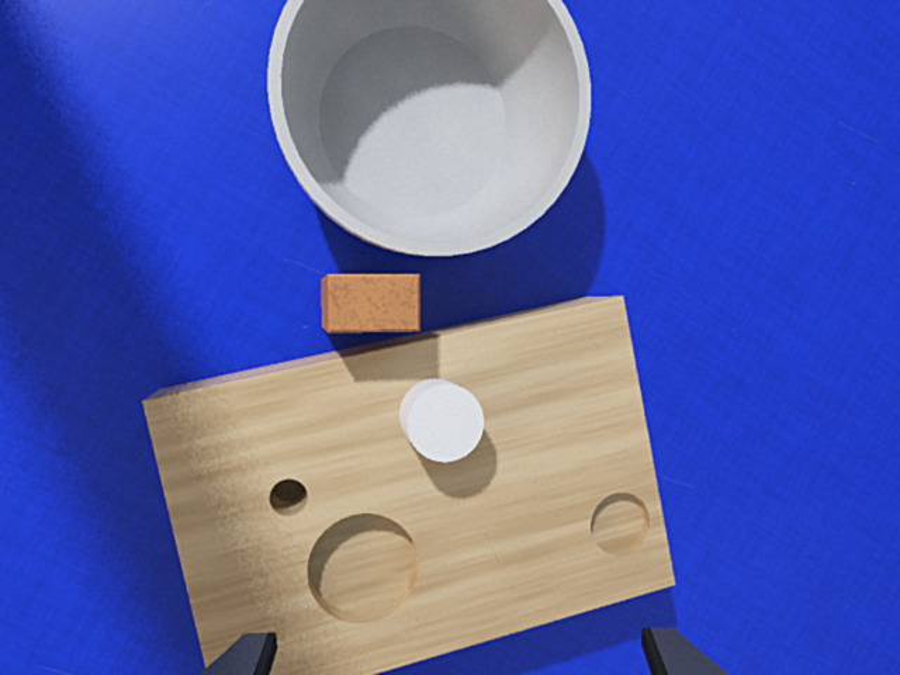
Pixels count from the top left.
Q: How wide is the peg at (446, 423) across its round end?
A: about 1 inch
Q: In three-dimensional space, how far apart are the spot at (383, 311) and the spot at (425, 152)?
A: about 3 inches
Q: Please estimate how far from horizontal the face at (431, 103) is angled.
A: about 0 deg
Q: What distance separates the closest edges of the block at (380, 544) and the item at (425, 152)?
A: about 1 inch
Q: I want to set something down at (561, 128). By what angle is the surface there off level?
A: about 83 deg
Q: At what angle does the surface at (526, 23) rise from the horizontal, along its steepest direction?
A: about 78 deg
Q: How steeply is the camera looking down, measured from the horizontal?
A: about 78 deg
